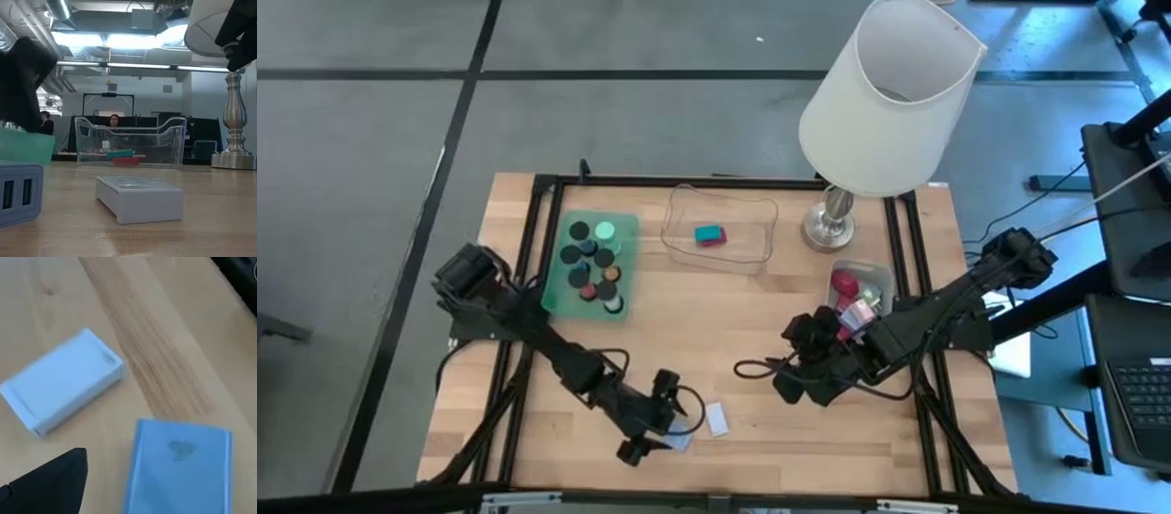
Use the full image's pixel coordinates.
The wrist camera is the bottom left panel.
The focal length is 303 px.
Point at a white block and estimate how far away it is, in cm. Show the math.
Pixel: (61, 380)
Endpoints: (16, 414), (108, 347)
Size in the image = sqrt((108 - 16)**2 + (414 - 347)**2) = 114 px
Real size ~ 6.2 cm
Distance = focal length * real size / size in the image = 303 * 6.2 / 114 = 16.5 cm
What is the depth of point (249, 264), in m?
0.22
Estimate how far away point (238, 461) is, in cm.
16.1
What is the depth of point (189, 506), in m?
0.12
